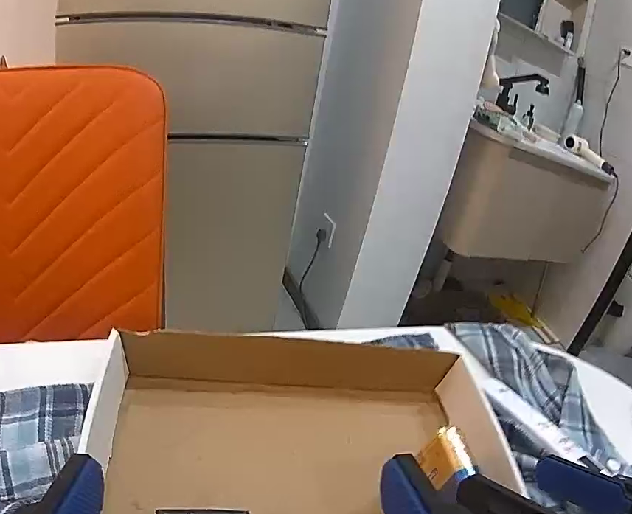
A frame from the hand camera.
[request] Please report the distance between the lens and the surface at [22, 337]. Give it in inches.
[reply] about 17.9 in
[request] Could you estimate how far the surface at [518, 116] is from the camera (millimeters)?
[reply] about 1714 mm
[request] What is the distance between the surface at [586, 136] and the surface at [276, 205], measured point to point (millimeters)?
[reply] about 1591 mm
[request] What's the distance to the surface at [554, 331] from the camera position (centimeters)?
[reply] about 196.4 cm
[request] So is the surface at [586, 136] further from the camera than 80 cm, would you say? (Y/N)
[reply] Y
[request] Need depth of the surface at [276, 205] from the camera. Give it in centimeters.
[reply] about 103.0 cm
